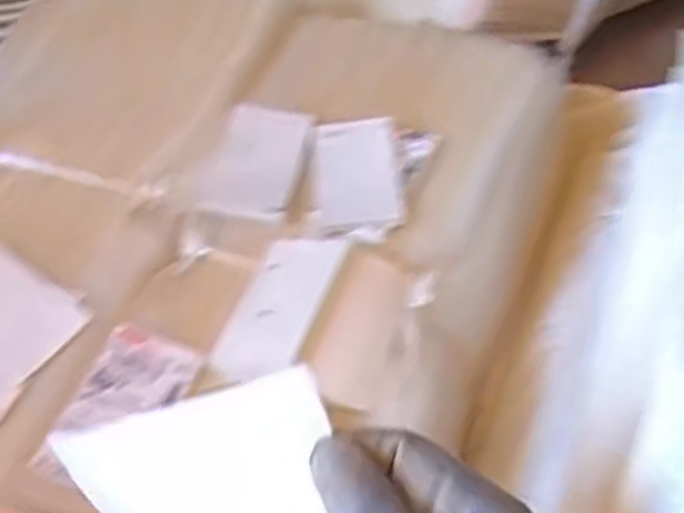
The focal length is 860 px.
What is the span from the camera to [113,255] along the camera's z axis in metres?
0.745

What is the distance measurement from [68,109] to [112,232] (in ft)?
0.568

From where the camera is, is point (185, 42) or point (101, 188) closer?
point (101, 188)

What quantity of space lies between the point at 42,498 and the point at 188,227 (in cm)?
26.3

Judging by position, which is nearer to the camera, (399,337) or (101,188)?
(399,337)

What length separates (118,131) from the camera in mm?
829

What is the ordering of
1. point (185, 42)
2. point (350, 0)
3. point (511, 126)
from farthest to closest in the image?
point (350, 0) → point (185, 42) → point (511, 126)

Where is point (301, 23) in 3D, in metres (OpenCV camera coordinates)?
(-0.043, -0.248, 0.919)

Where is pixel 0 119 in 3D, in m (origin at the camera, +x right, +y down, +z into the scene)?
(-0.338, -0.136, 0.856)

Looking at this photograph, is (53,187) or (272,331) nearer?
(272,331)

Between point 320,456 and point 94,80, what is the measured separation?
2.240 feet

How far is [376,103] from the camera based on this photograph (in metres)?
0.839

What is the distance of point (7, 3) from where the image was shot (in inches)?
47.94

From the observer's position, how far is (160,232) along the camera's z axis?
76.2 cm

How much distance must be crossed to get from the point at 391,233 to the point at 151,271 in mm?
208

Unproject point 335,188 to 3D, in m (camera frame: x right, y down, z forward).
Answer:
(-0.005, -0.062, 0.778)

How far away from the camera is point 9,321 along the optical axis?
68.5 cm

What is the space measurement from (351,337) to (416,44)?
0.375 m

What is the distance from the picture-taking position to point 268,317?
67.0cm

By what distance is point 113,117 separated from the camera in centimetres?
84.0

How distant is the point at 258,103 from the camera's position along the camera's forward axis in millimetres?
839

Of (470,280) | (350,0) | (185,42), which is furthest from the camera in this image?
(350,0)

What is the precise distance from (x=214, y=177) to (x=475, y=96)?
26.0cm
